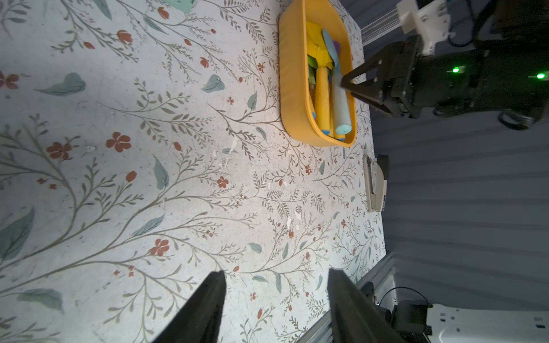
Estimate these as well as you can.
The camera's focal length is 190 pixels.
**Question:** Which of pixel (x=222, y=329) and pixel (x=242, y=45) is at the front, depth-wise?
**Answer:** Pixel (x=222, y=329)

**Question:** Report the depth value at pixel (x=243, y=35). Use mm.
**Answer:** ~276 millimeters

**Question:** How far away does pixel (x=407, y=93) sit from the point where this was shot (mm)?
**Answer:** ~247 millimeters

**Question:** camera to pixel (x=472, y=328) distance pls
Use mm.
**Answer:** ~298 millimeters

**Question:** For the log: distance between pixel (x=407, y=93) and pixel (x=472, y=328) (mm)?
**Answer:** ~355 millimeters

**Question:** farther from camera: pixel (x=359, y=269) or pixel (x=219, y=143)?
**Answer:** Pixel (x=359, y=269)

